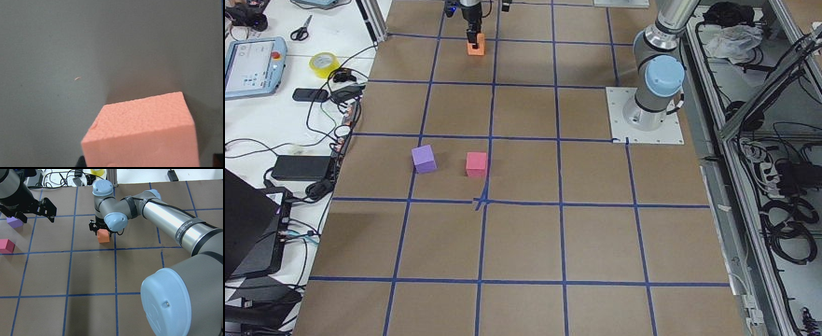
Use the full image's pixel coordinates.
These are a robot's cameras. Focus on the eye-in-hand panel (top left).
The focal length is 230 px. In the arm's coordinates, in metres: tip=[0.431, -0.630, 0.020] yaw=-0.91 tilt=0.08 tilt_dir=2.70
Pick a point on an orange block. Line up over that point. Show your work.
Orange block: pixel (145, 154)
Where the gripper would land: (151, 163)
Offset right in the image ≈ -0.003 m
Offset up in the image ≈ 0.026 m
Image right, in the arm's axes = (cos(yaw), sin(yaw)) = (cos(-0.91), sin(-0.91)) = (0.614, -0.790)
Image up, in the arm's axes = (-sin(yaw), cos(yaw)) = (0.790, 0.614)
Move = offset right * image right + offset up * image up = -0.003 * (0.614, -0.790) + 0.026 * (0.790, 0.614) = (0.019, 0.018) m
New position = tip + move = (0.431, -0.630) + (0.019, 0.018) = (0.450, -0.612) m
Length of the move = sqrt(0.019^2 + 0.018^2) = 0.026 m
Lined up already (within 0.02 m)? 0.026 >= 0.02, so no
